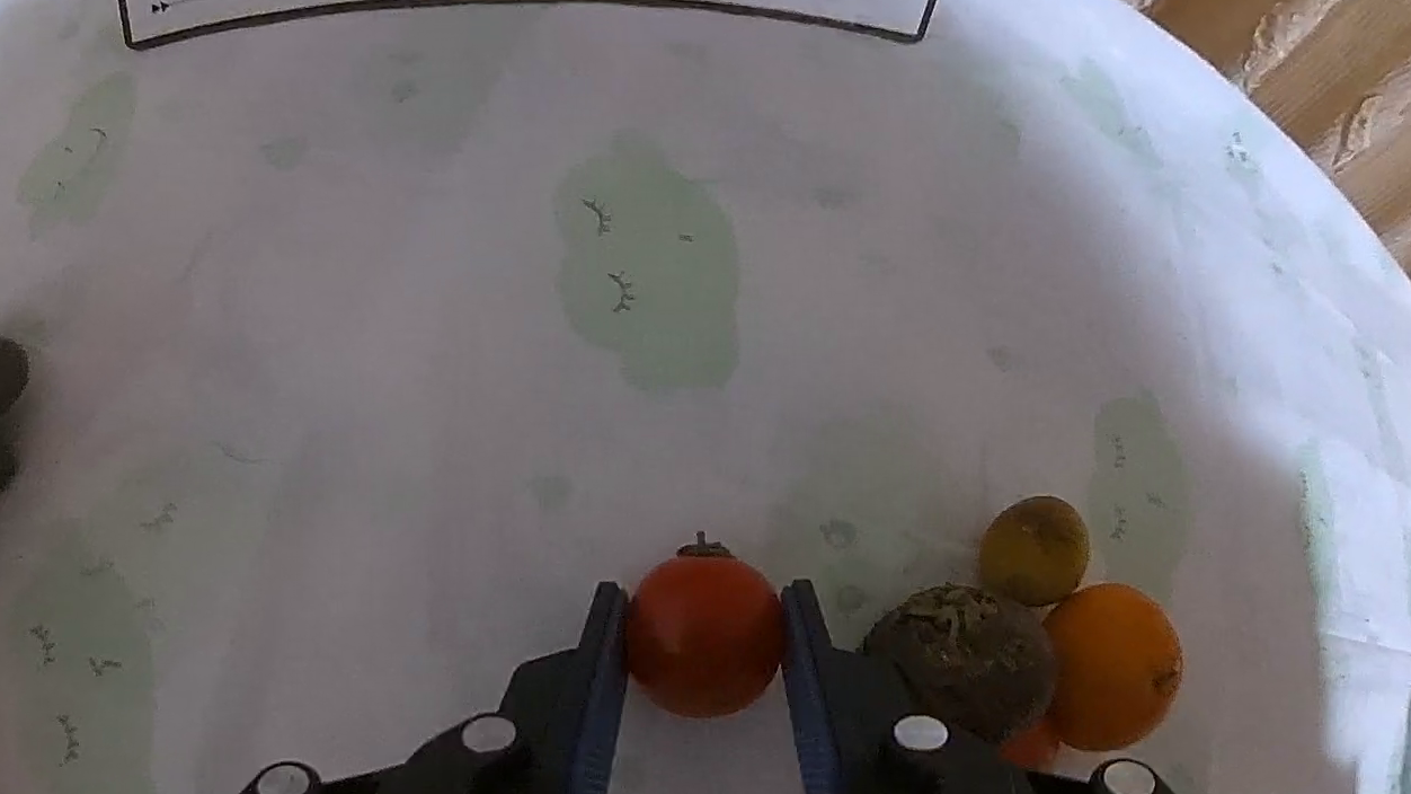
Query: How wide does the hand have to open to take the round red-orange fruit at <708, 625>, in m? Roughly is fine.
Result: 0.03 metres
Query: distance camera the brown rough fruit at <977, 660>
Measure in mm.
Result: 114 millimetres
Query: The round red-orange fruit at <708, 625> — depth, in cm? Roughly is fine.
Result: 11 centimetres
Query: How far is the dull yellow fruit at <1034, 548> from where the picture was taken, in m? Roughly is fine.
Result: 0.14 metres
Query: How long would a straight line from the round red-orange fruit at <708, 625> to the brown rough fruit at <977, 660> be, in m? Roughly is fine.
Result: 0.05 metres
